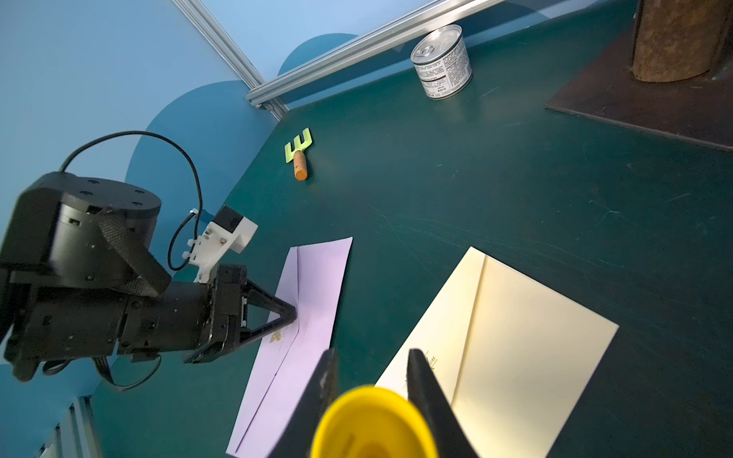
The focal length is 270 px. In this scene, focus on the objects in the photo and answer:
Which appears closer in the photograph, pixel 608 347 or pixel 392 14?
pixel 608 347

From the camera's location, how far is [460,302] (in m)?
0.241

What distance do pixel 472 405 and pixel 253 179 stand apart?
612 mm

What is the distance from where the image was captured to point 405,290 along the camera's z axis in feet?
0.908

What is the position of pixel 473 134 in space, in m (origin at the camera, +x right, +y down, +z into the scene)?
(0.138, -0.115, 0.342)

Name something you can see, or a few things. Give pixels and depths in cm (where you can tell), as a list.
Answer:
- cream envelope (519, 344): 20.4 cm
- yellow glue stick (374, 429)

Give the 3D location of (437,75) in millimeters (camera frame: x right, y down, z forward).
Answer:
(107, -216, 392)

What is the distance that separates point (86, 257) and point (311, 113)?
574 mm

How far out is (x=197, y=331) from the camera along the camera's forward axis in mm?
243

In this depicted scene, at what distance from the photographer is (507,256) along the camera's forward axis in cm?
24.2

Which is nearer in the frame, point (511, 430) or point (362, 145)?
point (511, 430)

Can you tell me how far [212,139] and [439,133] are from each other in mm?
551

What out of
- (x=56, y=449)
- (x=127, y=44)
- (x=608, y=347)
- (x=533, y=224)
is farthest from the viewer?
(x=127, y=44)

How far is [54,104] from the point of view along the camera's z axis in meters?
0.440

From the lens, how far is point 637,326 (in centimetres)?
17.8

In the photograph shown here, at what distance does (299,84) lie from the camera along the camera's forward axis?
610 millimetres

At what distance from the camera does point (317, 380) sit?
0.087 meters

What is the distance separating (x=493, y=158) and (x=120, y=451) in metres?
0.599
